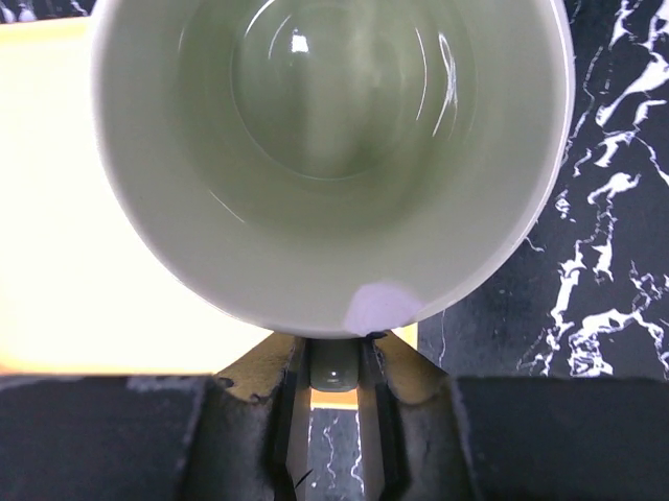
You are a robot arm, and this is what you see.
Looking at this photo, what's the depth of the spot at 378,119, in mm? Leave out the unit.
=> 154
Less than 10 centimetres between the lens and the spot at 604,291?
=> no
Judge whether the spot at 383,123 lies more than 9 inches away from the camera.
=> no
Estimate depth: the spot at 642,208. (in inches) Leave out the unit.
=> 7.8
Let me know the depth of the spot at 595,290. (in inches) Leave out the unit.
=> 8.6
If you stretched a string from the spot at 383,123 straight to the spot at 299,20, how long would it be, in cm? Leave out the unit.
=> 4.7
